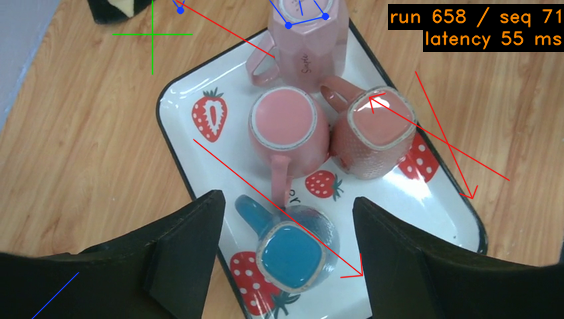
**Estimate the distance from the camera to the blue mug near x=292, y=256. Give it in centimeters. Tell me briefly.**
About 22.3 cm from the camera.

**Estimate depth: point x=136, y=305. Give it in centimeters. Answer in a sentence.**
The camera is 6.7 cm from point x=136, y=305.

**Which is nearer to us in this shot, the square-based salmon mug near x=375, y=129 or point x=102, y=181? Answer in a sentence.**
That's the square-based salmon mug near x=375, y=129.

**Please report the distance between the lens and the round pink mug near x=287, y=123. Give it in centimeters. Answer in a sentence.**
Its depth is about 24.0 cm.

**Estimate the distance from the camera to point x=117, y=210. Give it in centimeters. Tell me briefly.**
36.1 cm from the camera.

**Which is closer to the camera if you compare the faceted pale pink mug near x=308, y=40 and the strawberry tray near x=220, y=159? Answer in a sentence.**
The nearer one is the faceted pale pink mug.

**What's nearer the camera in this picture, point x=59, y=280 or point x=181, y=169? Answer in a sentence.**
Point x=59, y=280 is closer to the camera.

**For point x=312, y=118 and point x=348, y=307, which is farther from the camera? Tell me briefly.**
Probably point x=348, y=307.

